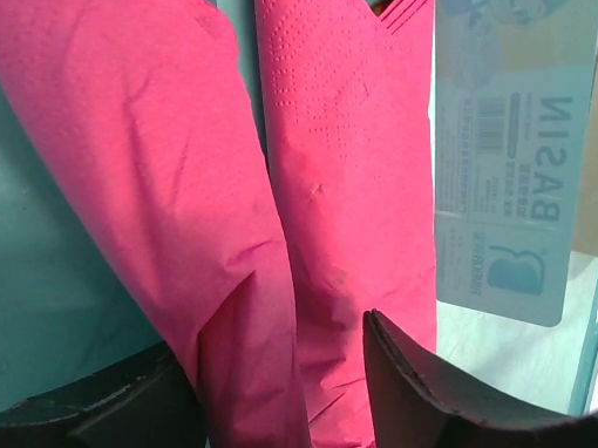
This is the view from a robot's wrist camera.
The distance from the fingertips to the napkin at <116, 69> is 9.0 centimeters.
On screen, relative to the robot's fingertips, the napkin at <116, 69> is higher.
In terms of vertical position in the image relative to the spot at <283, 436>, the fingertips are further up.
